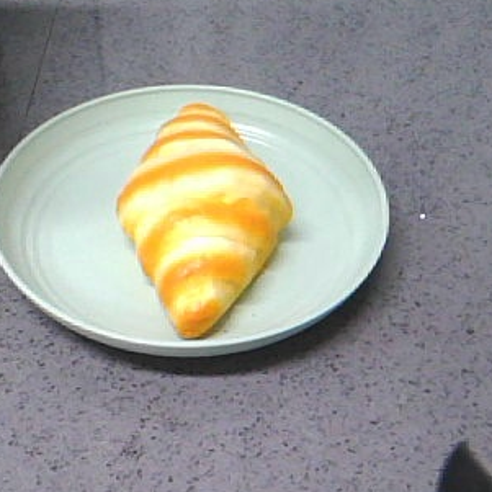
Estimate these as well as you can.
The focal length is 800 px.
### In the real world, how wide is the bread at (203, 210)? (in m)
Around 0.080m.

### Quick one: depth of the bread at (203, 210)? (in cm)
Around 36.6cm.

